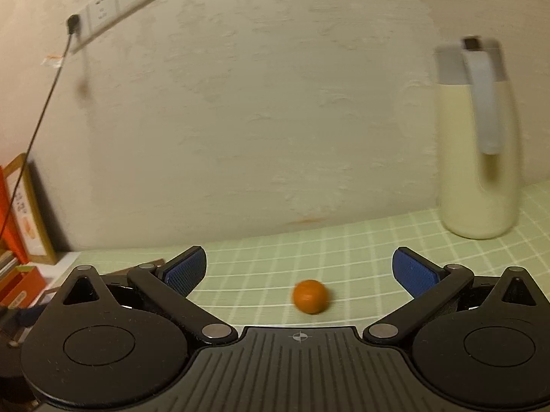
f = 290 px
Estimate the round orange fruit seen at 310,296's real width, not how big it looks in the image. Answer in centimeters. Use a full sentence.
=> In reality, the round orange fruit seen at 310,296 is 4.2 cm wide.
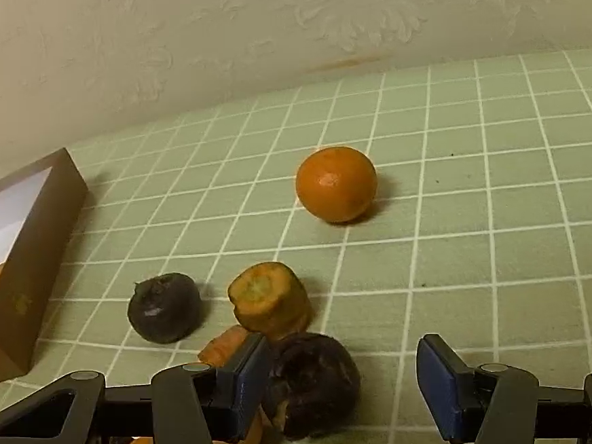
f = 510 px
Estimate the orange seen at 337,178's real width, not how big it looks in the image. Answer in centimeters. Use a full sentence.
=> In reality, the orange seen at 337,178 is 4.2 cm wide.
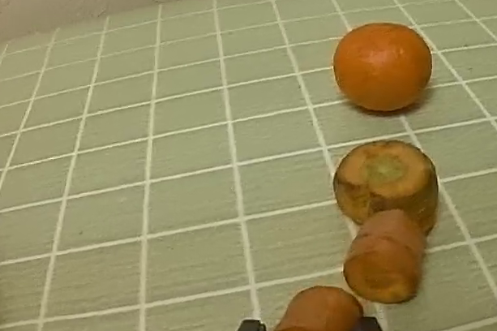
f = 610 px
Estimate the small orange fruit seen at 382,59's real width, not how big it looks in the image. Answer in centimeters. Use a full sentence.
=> In reality, the small orange fruit seen at 382,59 is 4.3 cm wide.
